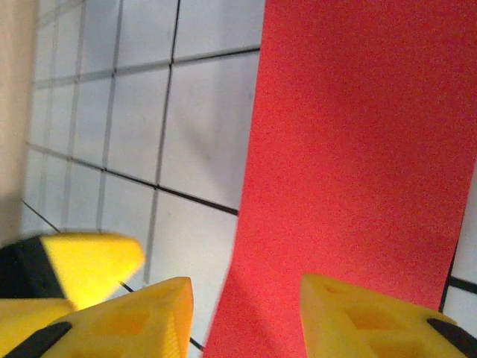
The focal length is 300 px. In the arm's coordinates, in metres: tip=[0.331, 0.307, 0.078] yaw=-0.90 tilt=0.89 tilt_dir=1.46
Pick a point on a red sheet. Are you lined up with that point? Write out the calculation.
Red sheet: pixel (363, 149)
Where the gripper would land if lowered straight down: (334, 262)
Offset right in the picture ≈ 0.018 m
Offset up in the picture ≈ 0.053 m
Picture right, in the arm's axes = (cos(yaw), sin(yaw)) = (cos(-0.90), sin(-0.90)) = (0.622, -0.783)
Picture up, in the arm's axes = (-sin(yaw), cos(yaw)) = (0.783, 0.622)
Move = offset right × picture right + offset up × picture up = 0.018 × (0.622, -0.783) + 0.053 × (0.783, 0.622) = (0.053, 0.019) m
Target = tip + move = (0.331, 0.307) + (0.053, 0.019) = (0.384, 0.326) m
Distance to move = √(0.053² + 0.019²) = 0.056 m
Lined up (within 0.02 m)? 0.056 ≥ 0.02, so no
